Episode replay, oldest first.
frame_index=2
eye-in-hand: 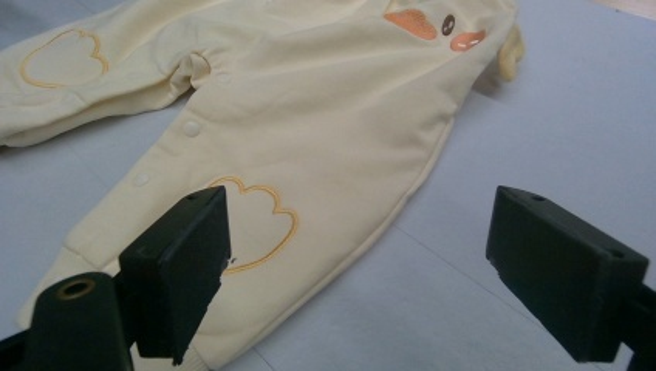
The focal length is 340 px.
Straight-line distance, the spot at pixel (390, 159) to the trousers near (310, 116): 59 mm.
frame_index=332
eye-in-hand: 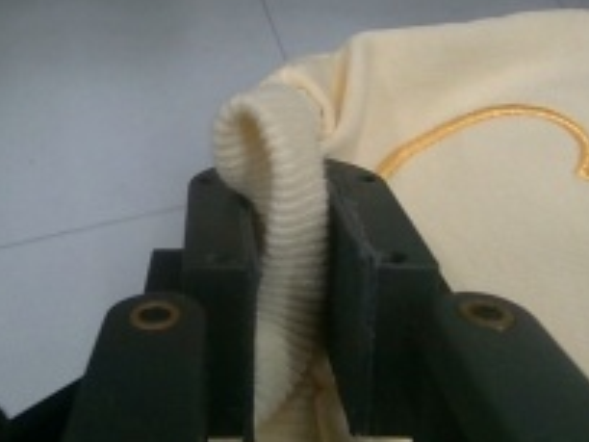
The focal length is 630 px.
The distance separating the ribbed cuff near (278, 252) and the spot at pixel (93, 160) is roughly 99 mm.
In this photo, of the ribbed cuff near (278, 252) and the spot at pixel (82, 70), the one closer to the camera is the ribbed cuff near (278, 252).
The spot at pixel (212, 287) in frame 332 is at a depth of 77 mm.
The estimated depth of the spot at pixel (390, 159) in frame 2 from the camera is 209 mm.
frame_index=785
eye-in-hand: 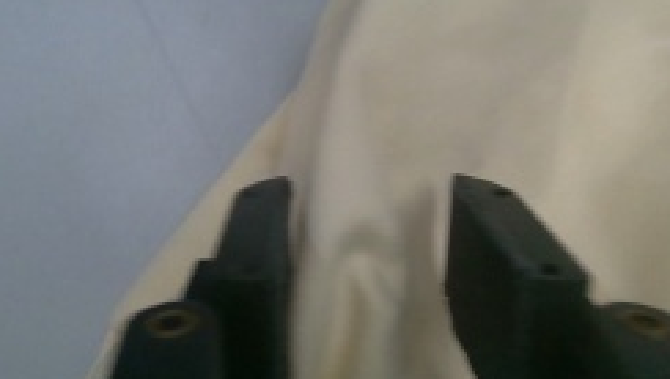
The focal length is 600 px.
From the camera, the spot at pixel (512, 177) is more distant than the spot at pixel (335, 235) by 34 mm.
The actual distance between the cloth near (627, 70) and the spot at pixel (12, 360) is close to 178 mm.
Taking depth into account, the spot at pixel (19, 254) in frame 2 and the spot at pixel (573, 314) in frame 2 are 248 mm apart.
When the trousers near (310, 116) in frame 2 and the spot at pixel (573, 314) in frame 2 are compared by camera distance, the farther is the trousers near (310, 116) in frame 2.
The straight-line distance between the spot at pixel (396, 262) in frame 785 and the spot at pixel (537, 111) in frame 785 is 65 mm.
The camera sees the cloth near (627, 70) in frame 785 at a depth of 169 mm.
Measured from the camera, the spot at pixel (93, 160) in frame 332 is 172 mm away.
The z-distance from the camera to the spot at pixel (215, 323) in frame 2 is 160 mm.
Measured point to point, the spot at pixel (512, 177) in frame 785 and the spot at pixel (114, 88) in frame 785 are 111 mm apart.
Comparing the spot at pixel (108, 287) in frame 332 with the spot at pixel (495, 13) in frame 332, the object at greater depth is the spot at pixel (495, 13) in frame 332.
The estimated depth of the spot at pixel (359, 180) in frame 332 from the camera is 102 mm.
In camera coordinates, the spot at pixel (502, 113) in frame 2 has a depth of 229 mm.
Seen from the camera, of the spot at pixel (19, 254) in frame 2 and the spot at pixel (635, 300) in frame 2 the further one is the spot at pixel (19, 254) in frame 2.
